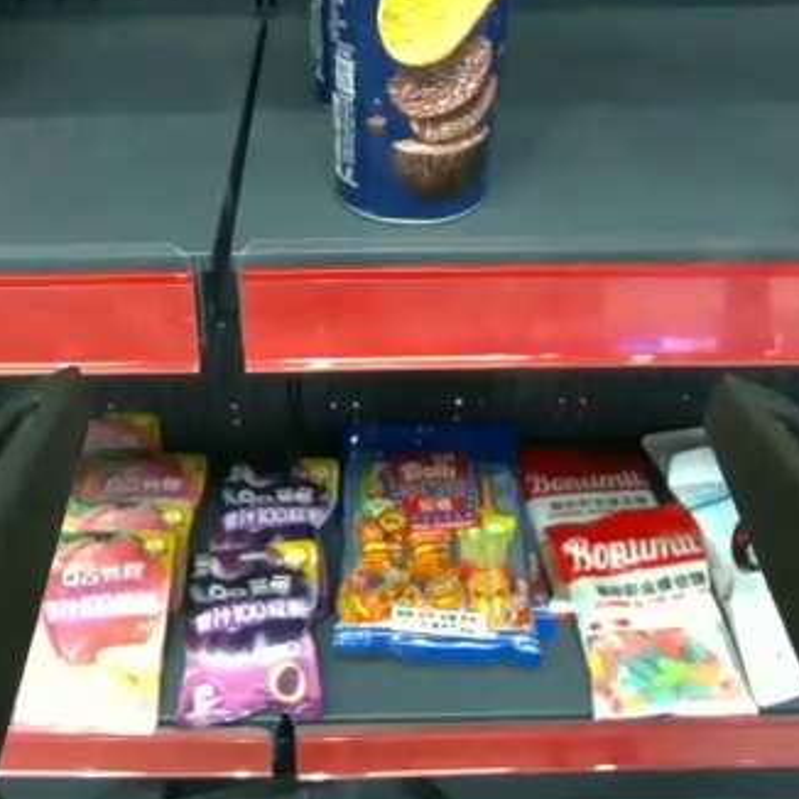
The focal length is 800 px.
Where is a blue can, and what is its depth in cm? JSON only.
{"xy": [417, 28], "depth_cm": 27.7}
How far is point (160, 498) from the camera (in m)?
0.726
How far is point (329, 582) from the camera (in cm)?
67.5
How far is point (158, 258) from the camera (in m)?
0.311
